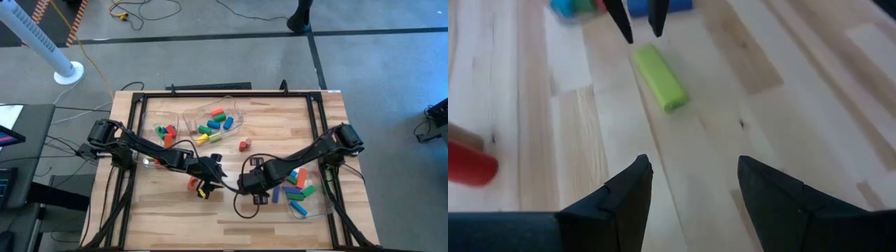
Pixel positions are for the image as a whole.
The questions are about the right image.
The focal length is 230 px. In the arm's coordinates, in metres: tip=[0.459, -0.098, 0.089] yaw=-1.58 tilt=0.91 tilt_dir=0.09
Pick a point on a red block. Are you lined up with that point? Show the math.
Red block: pixel (469, 168)
Spot straight below the gripper: (700, 205)
Offset right in the image: about -0.179 m
Offset up in the image: about 0.025 m
Image right, in the arm's axes = (cos(yaw), sin(yaw)) = (cos(-1.58), sin(-1.58)) = (-0.009, -1.000)
Image up, in the arm's axes = (-sin(yaw), cos(yaw)) = (1.000, -0.009)
Move = offset right * image right + offset up * image up = -0.179 * (-0.009, -1.000) + 0.025 * (1.000, -0.009) = (0.027, 0.179) m
New position = tip + move = (0.459, -0.098) + (0.027, 0.179) = (0.486, 0.081) m
Distance to move = sqrt(0.027^2 + 0.179^2) = 0.181 m
Lined up (within 0.02 m)? 0.181 >= 0.02, so no
